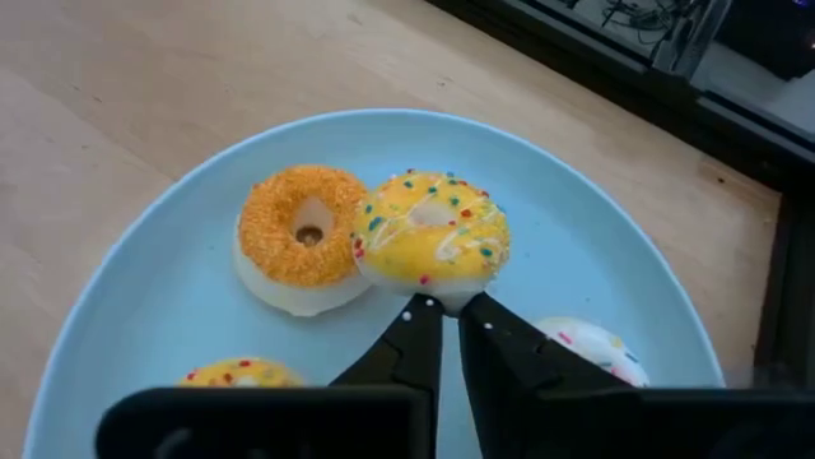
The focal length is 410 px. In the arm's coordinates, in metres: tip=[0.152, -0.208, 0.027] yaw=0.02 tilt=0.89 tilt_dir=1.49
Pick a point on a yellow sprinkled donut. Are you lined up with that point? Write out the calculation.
Yellow sprinkled donut: pixel (432, 232)
Spot straight below the gripper: (450, 305)
Offset right in the image: about -0.008 m
Offset up in the image: about 0.012 m
Image right, in the arm's axes = (cos(yaw), sin(yaw)) = (cos(0.02), sin(0.02)) = (1.000, 0.020)
Image up, in the arm's axes = (-sin(yaw), cos(yaw)) = (-0.020, 1.000)
Move = offset right * image right + offset up * image up = -0.008 * (1.000, 0.020) + 0.012 * (-0.020, 1.000) = (-0.008, 0.012) m
New position = tip + move = (0.152, -0.208) + (-0.008, 0.012) = (0.144, -0.196) m
Length of the move = sqrt((-0.008)^2 + 0.012^2) = 0.014 m
Lined up (within 0.02 m)? 0.014 < 0.02, so yes
